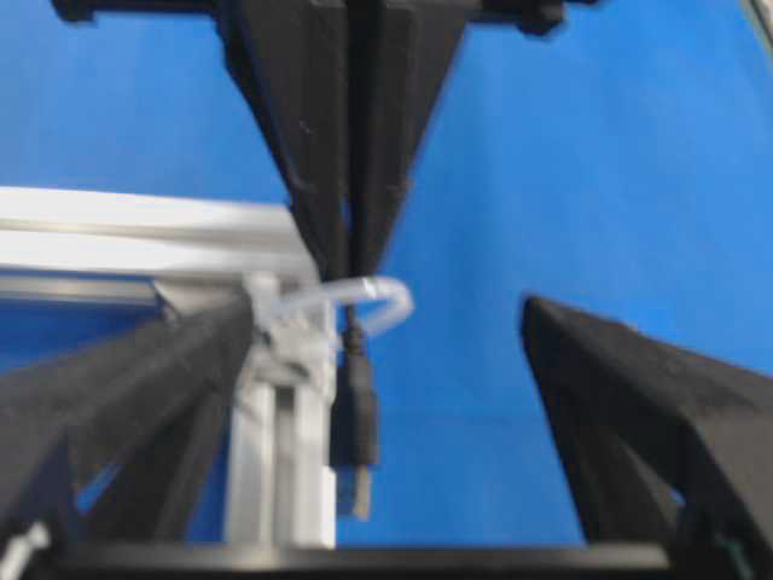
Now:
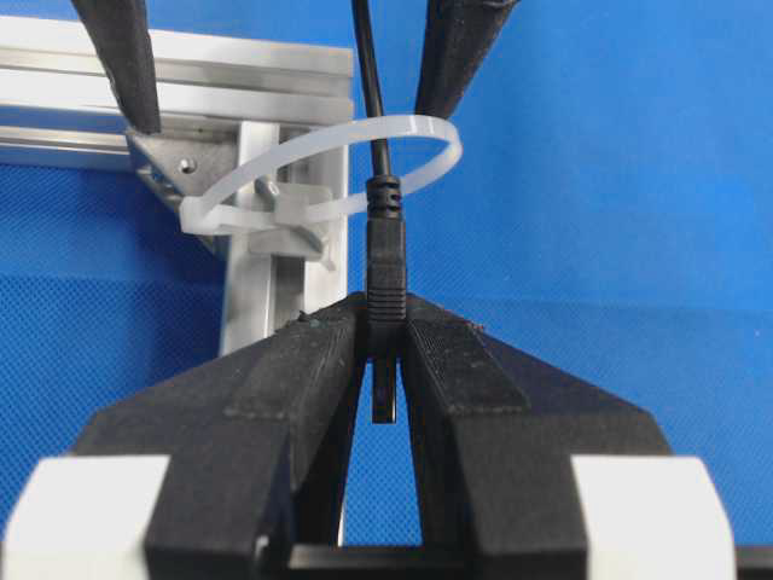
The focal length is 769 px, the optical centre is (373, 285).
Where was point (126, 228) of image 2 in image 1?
hidden
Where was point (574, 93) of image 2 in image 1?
[522, 236]
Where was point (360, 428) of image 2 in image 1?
[347, 528]
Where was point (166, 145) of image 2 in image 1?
[183, 295]
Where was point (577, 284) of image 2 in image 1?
[528, 400]
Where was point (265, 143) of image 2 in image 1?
[265, 292]
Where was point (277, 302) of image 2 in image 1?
[276, 424]
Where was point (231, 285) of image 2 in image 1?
[239, 411]
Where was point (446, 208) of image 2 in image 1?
[416, 337]
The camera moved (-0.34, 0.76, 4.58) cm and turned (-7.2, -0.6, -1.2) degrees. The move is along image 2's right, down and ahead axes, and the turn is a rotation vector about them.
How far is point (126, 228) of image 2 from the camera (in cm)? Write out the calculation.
Match in image 1: hidden, so can't triangulate
Depth by eye ≈ 21.5 cm
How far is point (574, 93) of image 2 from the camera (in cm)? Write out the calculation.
Match in image 1: (522, 236)
Lens distortion: small
Corrected for the turn = (522, 236) rotated by (7.2, 0.6, 1.2) degrees = (535, 141)
Disparity in y = 141 - 93 = 48 px
Pixels from centre = 141 - 285 = -144 px
Depth = (focal length · move down - pixels from centre · move ahead) / disparity = (769 · 0.76 - (-144) · 4.58) / 48 = (584.44 - (-659.52)) / 48 = 1243.96 / 48 = 25.9 cm
